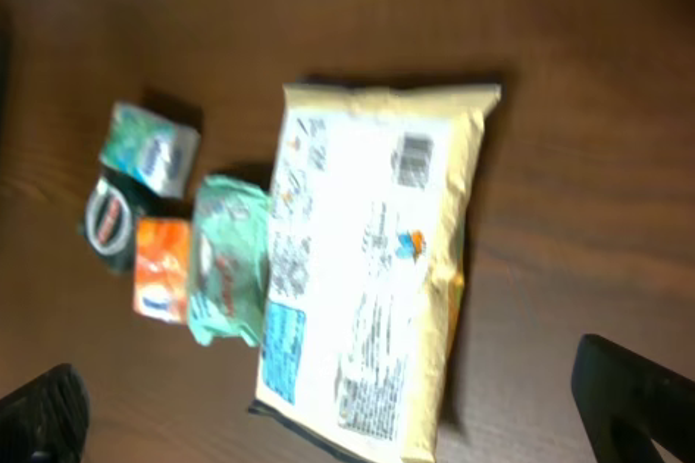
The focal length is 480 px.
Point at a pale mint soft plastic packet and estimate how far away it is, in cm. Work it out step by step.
Pixel: (232, 203)
Edges: (226, 338), (230, 177)
Size in pixels = sqrt((230 - 226)^2 + (338 - 177)^2) = 161 px
Physical size: about 10.5 cm
Distance = focal length * physical size / size in pixels = 480 * 10.5 / 161 = 31.3 cm
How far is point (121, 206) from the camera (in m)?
0.38
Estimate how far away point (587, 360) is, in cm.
9.0
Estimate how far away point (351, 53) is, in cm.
30.8
